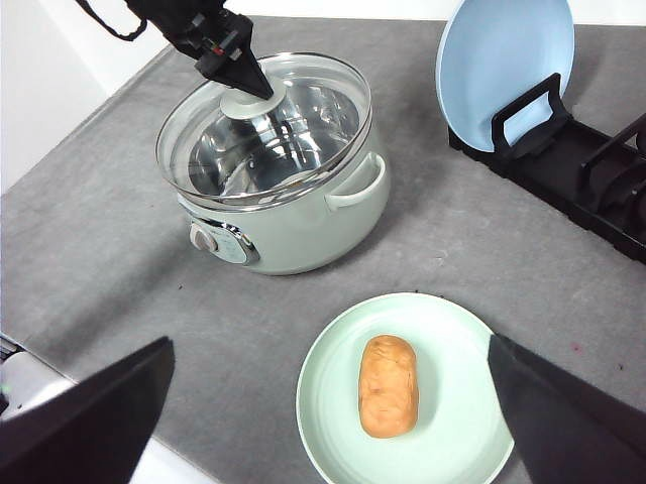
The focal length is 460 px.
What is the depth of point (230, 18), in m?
0.43
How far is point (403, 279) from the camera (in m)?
0.51
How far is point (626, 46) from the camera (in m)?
0.65
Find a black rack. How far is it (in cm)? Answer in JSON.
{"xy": [581, 170], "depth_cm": 46.2}
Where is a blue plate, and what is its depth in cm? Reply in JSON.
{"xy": [501, 45], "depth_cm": 53.7}
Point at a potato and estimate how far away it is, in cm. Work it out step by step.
Pixel: (389, 395)
Opposite edges: (388, 335), (388, 437)
Size in pixels = 437 - 335 = 102 px
Actual size ~ 8.7 cm
Depth = focal length * actual size / size in pixels = 460 * 8.7 / 102 = 39.2 cm
